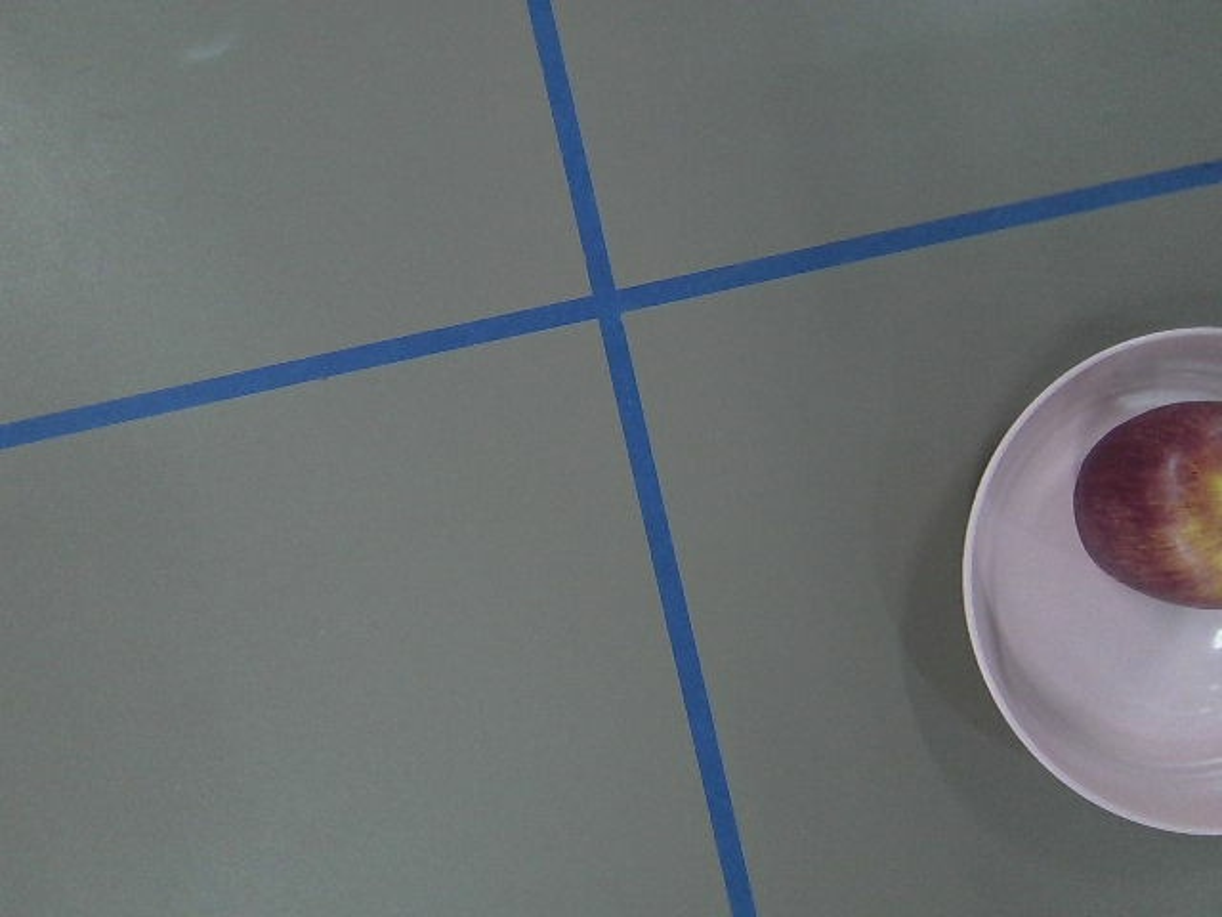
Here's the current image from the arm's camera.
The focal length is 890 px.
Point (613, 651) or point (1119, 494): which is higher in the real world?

Point (1119, 494)

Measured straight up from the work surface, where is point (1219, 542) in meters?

0.073 meters

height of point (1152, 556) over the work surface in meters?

0.063 meters

